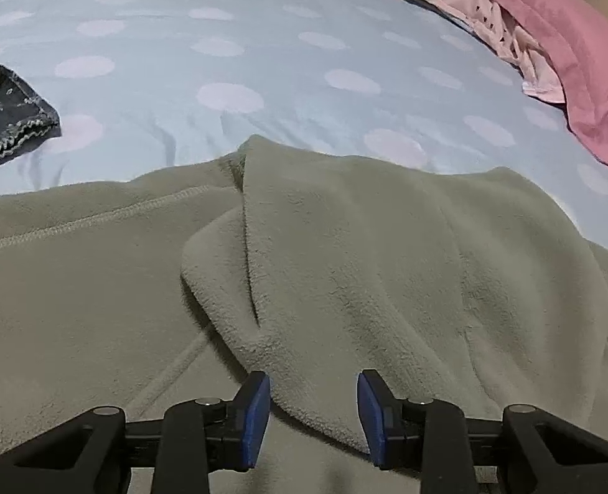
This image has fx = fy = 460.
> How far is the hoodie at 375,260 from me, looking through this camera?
27.0 centimeters
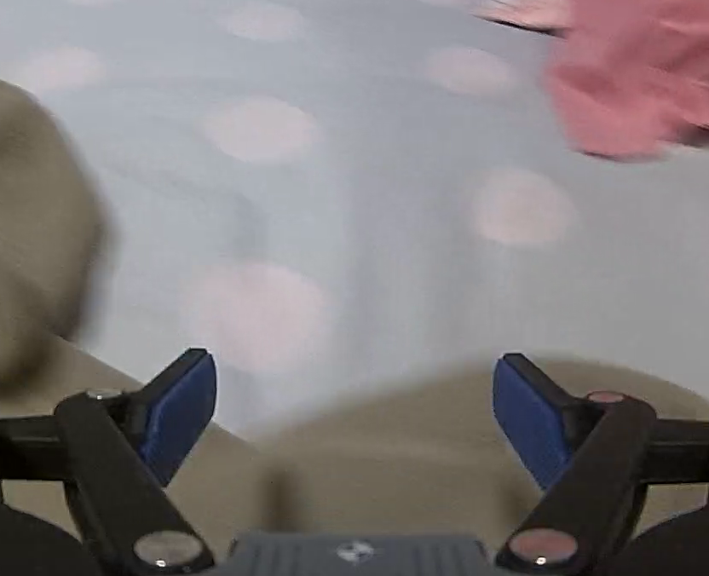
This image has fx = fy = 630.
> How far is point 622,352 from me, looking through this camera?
33.4 centimeters
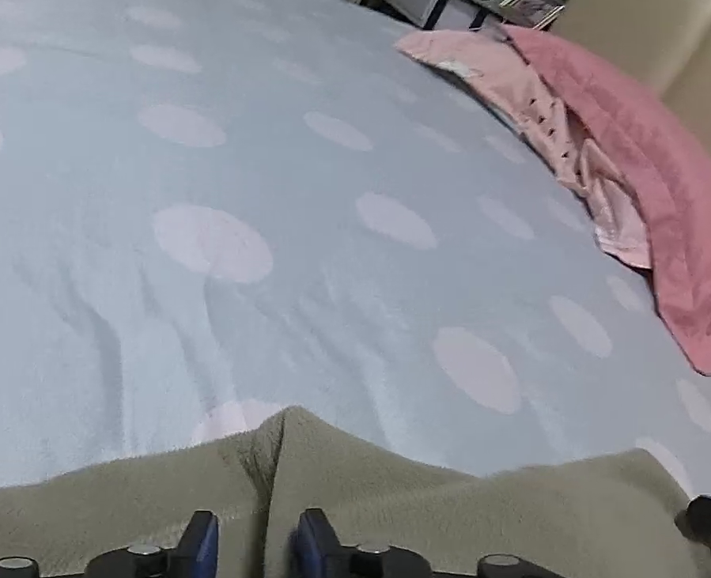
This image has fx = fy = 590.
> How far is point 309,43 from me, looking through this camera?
79.7 centimeters
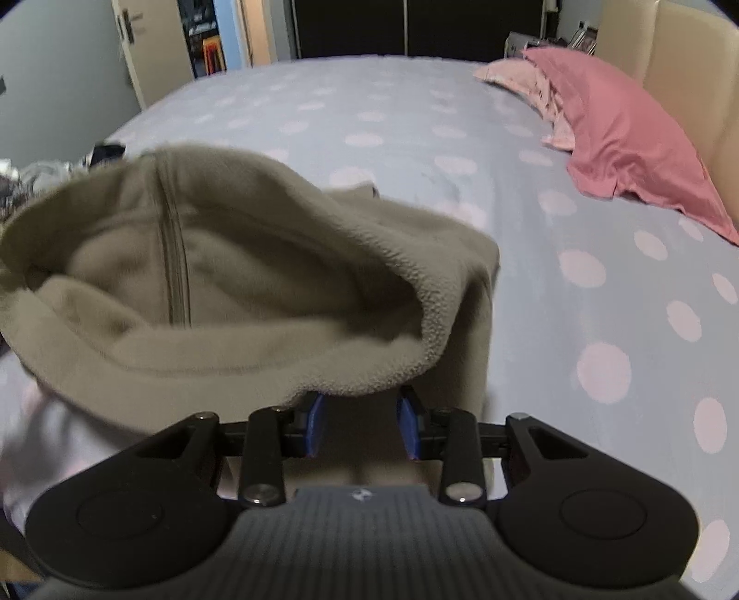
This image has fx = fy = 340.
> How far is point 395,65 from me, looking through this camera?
106.7 centimeters
